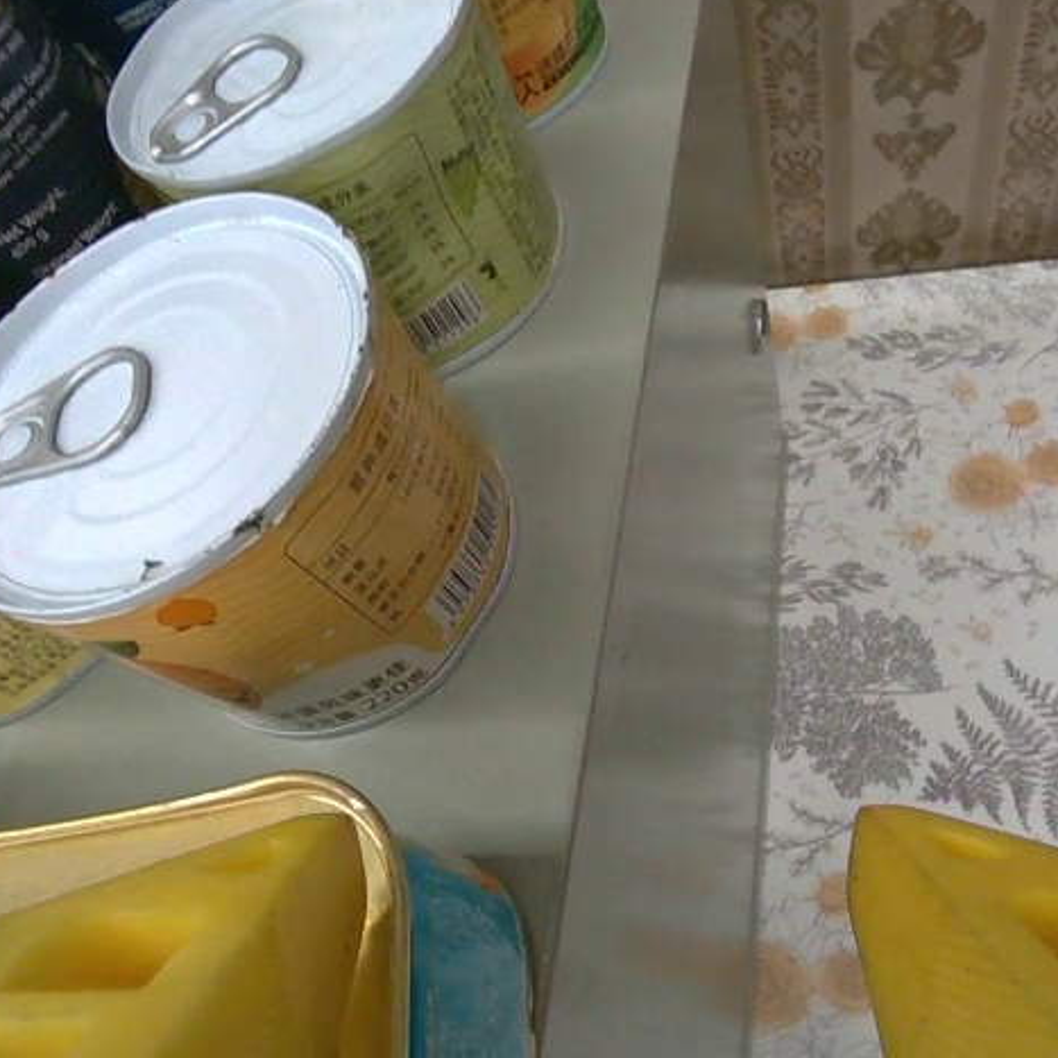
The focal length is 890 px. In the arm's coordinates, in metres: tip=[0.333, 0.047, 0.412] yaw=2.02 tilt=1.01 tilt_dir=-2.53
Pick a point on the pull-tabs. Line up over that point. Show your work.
Pull-tabs: at (64, 417)
Going straight down, the gripper lands at: (804, 1009)
Gap right in the picture ≈ -0.080 m
Gap up in the picture ≈ 0.064 m
Picture right, in the arm's axes = (cos(yaw), sin(yaw)) = (cos(2.02), sin(2.02)) = (-0.434, 0.901)
Picture up, in the arm's axes = (-sin(yaw), cos(yaw)) = (-0.901, -0.434)
Move = gap right * picture right + gap up * picture up = -0.080 * (-0.434, 0.901) + 0.064 * (-0.901, -0.434) = (-0.023, -0.100) m
New position = tip + move = (0.333, 0.047) + (-0.023, -0.100) = (0.310, -0.053) m
Distance to move = sqrt((-0.023)^2 + (-0.100)^2) = 0.103 m
Lined up already (within 0.02 m)? 0.103 >= 0.02, so no
